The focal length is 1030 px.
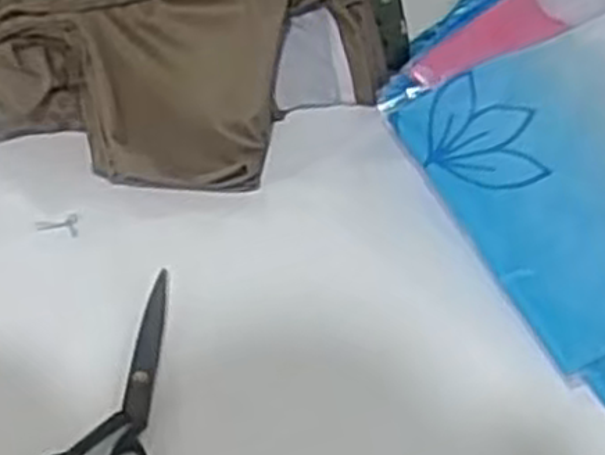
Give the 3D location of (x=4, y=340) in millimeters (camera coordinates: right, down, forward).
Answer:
(-218, 83, 770)

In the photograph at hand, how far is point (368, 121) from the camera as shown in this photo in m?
0.895

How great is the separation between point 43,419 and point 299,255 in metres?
0.225

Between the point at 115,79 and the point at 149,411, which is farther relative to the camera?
the point at 115,79

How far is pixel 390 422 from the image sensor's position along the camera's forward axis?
2.345 ft

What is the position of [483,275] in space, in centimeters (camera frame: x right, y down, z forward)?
(13.8, 3.7, 77.4)

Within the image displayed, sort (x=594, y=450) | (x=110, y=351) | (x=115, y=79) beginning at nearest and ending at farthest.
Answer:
(x=594, y=450), (x=110, y=351), (x=115, y=79)

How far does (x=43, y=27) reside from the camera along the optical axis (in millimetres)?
870

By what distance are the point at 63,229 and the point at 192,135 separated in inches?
5.28

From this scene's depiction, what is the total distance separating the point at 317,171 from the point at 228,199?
7.7 centimetres

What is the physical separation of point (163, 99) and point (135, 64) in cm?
3.6

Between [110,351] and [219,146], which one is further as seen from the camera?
[219,146]

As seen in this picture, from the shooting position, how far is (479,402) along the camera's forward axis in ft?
2.356

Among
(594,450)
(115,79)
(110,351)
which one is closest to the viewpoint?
(594,450)

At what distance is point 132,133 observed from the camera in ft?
2.857

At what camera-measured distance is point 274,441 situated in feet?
2.344

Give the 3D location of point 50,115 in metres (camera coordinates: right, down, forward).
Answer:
(-0.208, -0.093, 0.872)

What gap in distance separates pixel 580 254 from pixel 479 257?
0.077 meters

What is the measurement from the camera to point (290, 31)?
889mm

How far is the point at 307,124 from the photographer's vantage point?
2.960ft

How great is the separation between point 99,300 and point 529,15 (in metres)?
0.439

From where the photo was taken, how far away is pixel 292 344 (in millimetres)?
766

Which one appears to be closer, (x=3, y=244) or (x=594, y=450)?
(x=594, y=450)
